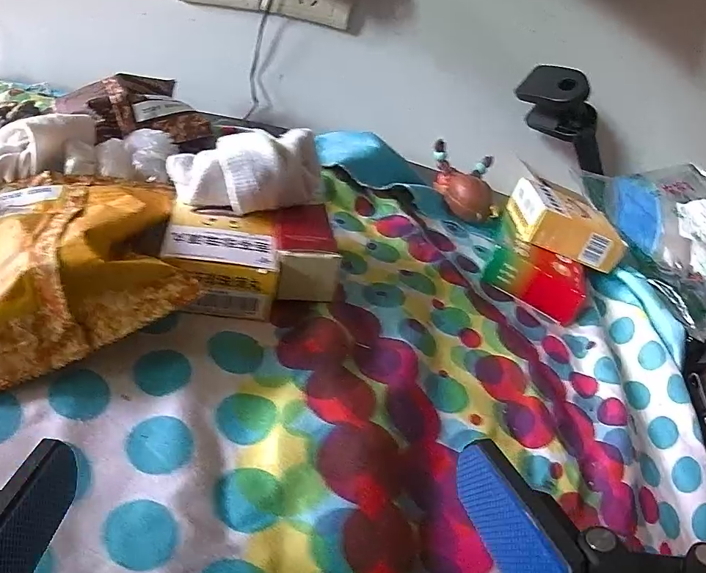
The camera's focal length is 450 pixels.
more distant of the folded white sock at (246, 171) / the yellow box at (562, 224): yellow box
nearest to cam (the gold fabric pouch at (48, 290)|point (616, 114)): gold fabric pouch at (48, 290)
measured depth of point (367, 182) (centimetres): 33
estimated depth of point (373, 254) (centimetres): 29
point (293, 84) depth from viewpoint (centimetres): 43
